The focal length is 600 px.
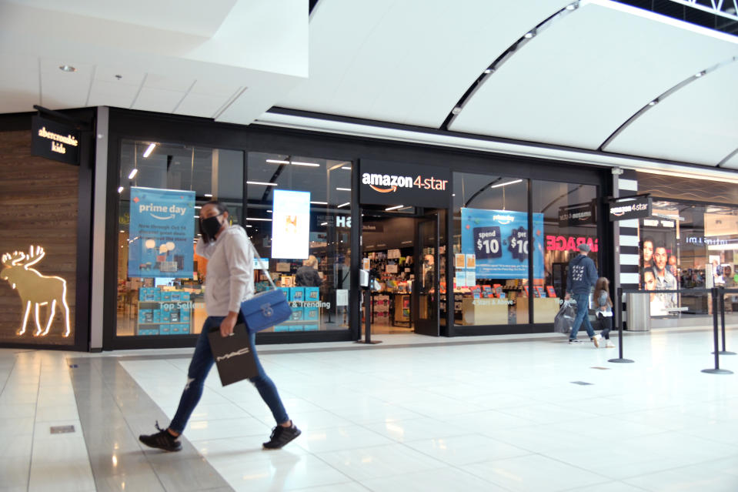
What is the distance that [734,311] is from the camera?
13945 millimetres

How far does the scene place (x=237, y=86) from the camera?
6.82m

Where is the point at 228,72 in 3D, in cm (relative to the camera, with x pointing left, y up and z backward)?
(148, 182, -627)

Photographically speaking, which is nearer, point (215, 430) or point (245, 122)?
point (215, 430)

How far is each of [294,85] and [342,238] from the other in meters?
3.36

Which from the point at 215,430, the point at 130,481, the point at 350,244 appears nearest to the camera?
the point at 130,481

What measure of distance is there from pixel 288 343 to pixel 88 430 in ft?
17.0

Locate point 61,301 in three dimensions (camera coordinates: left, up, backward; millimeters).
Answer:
(4039, -729, -7828)

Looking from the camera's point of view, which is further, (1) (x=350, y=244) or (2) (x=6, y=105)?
(1) (x=350, y=244)

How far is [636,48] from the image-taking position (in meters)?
8.25

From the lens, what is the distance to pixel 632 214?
11.0 metres

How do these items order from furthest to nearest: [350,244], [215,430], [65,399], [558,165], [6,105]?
1. [558,165]
2. [350,244]
3. [6,105]
4. [65,399]
5. [215,430]

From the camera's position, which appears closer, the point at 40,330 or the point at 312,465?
the point at 312,465

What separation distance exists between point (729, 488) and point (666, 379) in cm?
340

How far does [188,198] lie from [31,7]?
353 cm

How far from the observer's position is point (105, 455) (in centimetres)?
332

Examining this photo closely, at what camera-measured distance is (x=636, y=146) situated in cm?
1117

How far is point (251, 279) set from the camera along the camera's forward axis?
3.34m

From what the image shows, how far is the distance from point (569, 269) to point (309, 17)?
549cm

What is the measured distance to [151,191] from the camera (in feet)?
27.0

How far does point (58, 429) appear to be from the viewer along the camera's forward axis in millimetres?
3904

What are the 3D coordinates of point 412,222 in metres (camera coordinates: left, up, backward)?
(-0.91, 0.49, -12.52)

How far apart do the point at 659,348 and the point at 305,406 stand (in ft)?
20.6
